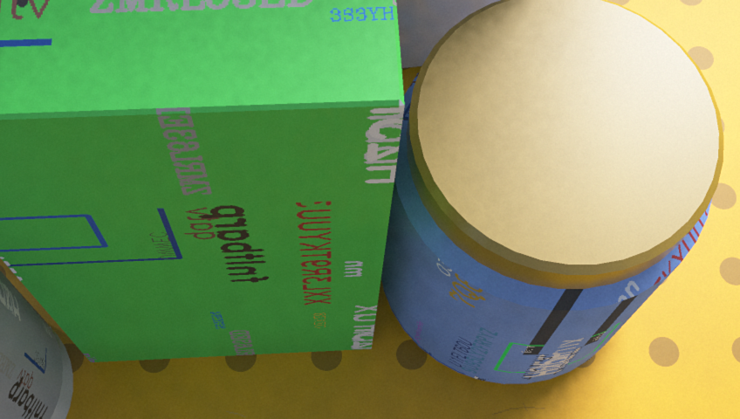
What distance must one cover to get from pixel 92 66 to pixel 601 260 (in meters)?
0.13

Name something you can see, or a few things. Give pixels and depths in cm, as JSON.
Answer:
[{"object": "jar", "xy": [545, 184], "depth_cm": 26.3}]

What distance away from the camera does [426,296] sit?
0.31 m

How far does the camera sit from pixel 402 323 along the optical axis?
1.155 ft

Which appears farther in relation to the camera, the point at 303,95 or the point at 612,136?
the point at 612,136

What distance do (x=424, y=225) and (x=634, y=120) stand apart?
0.06m

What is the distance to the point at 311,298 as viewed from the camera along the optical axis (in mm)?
302

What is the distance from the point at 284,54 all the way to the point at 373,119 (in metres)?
0.02

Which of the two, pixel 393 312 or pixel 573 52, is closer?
pixel 573 52

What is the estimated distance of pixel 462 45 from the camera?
0.28 metres

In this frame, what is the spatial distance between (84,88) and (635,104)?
14.5cm

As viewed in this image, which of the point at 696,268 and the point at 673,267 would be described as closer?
the point at 673,267

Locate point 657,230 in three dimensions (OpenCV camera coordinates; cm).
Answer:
(7.1, 0.5, 25.9)

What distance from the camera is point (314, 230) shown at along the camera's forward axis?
0.25 m

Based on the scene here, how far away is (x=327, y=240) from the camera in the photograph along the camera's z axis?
0.26 meters

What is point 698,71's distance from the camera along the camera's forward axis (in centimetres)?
27.7

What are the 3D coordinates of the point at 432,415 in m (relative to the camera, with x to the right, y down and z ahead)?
(0.021, 0.069, 0.351)

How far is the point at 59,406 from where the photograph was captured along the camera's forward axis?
33.7 centimetres
